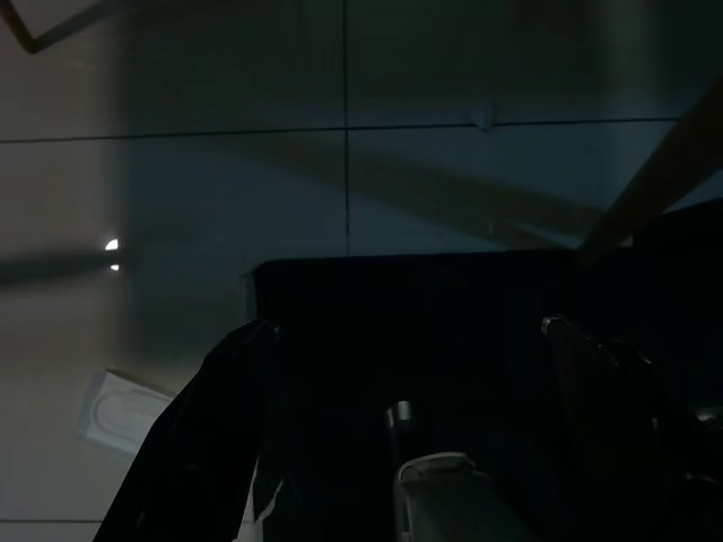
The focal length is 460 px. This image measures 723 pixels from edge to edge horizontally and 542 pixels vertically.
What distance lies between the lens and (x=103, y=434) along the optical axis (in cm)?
61.7

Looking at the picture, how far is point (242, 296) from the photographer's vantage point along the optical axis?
62.9 centimetres

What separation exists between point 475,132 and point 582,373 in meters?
0.606

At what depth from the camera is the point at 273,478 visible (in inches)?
23.82

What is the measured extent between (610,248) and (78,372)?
696 millimetres

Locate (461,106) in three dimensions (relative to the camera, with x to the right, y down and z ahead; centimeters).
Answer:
(13.4, -23.0, 65.3)

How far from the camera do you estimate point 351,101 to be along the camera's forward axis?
657 millimetres

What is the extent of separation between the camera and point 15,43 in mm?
666

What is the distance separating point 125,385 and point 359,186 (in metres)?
0.420

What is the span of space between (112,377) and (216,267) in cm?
20.6

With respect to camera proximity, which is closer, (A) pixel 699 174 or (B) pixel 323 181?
(A) pixel 699 174

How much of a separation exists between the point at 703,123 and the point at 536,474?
1.580 ft

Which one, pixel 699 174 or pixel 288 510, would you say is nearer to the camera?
pixel 699 174

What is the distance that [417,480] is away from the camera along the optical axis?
1.203ft

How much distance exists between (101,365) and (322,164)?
0.411 metres

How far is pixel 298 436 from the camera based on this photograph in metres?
0.609

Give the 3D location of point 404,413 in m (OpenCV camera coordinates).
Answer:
(0.050, 0.190, 0.603)

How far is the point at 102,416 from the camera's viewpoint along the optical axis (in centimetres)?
61.9

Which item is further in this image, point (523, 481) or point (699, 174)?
point (523, 481)

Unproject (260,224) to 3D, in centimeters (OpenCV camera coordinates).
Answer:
(-14.8, -6.2, 64.0)

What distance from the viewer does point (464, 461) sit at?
38.7cm
